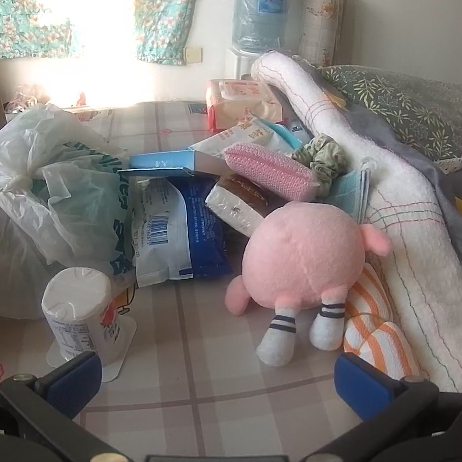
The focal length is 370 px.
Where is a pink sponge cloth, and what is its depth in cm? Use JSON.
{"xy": [269, 169], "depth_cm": 31.0}
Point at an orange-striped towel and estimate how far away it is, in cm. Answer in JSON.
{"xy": [372, 335], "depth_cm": 24.2}
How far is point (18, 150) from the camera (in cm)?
28.3
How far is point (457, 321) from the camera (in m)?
0.248
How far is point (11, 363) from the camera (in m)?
0.256
